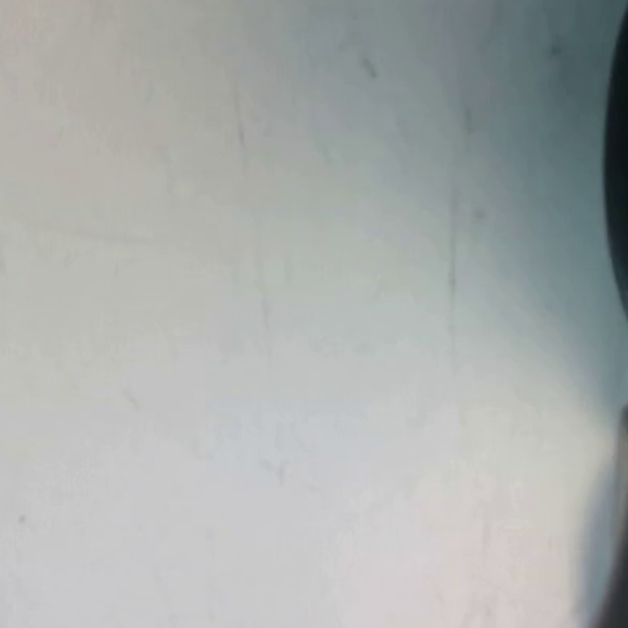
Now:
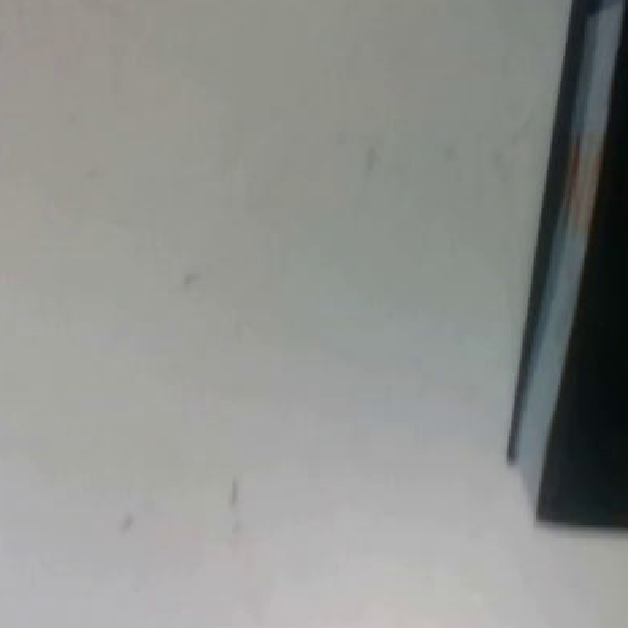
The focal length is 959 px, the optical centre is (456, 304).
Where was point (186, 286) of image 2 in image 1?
out of view
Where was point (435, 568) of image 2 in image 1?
out of view
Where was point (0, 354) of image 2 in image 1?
out of view
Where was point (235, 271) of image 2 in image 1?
out of view
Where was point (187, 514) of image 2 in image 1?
out of view
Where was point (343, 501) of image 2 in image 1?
out of view
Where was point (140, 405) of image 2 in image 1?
out of view
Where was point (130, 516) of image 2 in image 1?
out of view
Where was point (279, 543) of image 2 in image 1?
out of view
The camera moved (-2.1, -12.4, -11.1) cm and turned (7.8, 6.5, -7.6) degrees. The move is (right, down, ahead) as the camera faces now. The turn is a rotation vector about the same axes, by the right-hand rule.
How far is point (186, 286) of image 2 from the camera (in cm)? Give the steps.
Same point in image 1: out of view, so can't triangulate
Depth by eye ~ 21.3 cm
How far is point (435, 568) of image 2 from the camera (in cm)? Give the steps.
Same point in image 1: out of view, so can't triangulate
Depth by eye ~ 22.8 cm
